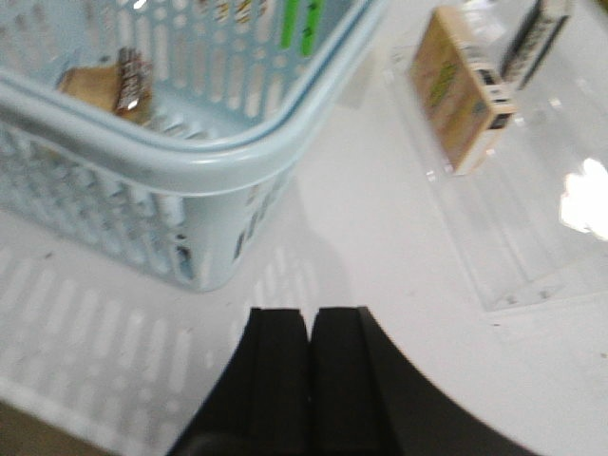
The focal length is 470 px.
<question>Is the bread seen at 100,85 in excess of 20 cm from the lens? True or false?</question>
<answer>true</answer>
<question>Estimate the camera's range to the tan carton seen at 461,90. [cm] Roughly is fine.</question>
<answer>That's 44 cm.</answer>
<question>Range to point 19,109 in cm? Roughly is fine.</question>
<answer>It's about 20 cm away.</answer>
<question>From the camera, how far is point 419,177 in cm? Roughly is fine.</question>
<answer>I'd estimate 46 cm.</answer>
